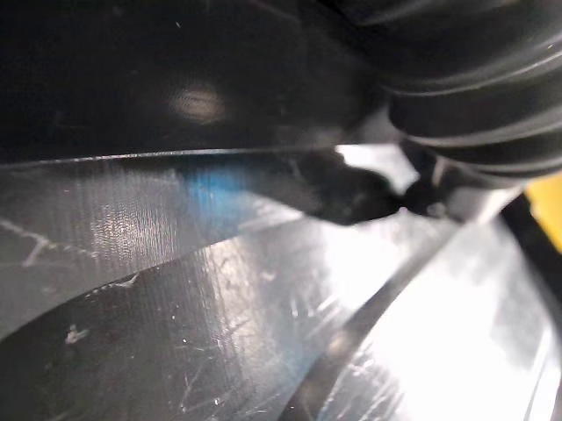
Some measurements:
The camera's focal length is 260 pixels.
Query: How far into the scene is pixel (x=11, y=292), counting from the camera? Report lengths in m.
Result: 0.107
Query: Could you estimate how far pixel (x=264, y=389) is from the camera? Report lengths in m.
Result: 0.093
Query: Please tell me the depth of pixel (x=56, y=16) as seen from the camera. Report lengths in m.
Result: 0.096
